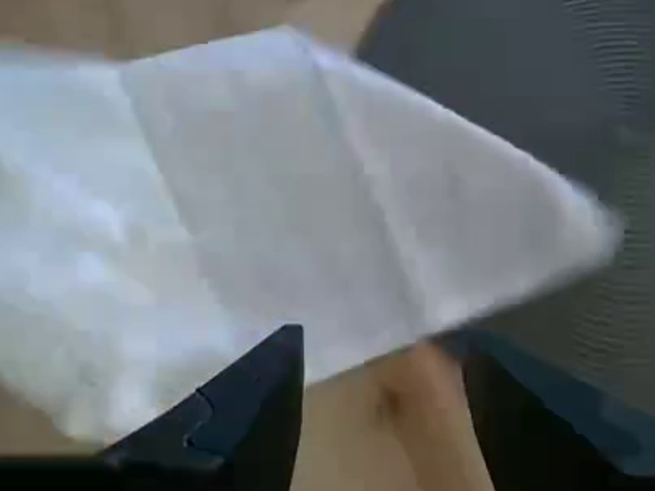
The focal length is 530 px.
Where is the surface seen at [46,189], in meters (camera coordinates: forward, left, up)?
(0.352, 0.186, 0.037)

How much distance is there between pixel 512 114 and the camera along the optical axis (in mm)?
354

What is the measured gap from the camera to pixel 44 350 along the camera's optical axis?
1.095 feet

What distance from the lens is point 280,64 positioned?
1.206 feet

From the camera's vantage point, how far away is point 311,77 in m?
0.363

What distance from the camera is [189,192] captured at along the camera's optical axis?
35.3cm

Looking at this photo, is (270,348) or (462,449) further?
(462,449)

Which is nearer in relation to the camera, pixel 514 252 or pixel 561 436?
pixel 561 436

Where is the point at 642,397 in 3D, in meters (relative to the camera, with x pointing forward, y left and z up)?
(0.298, -0.184, -0.088)

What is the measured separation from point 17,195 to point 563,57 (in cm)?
38.1

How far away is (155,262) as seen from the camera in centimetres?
34.0

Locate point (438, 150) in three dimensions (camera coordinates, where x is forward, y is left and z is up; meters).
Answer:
(0.345, -0.072, 0.062)

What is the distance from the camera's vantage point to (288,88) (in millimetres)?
363

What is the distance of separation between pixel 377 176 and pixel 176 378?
17.9 cm

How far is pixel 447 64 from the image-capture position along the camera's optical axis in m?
0.369

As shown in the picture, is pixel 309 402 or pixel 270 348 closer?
pixel 270 348

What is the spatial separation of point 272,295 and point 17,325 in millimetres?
166

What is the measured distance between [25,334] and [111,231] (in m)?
0.085

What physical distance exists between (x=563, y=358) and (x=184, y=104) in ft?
0.971

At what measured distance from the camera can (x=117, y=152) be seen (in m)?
0.362

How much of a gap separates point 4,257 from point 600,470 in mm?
377

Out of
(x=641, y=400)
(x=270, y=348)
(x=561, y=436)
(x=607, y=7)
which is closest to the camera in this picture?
(x=561, y=436)

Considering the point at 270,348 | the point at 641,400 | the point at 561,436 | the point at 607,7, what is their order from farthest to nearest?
1. the point at 607,7
2. the point at 641,400
3. the point at 270,348
4. the point at 561,436
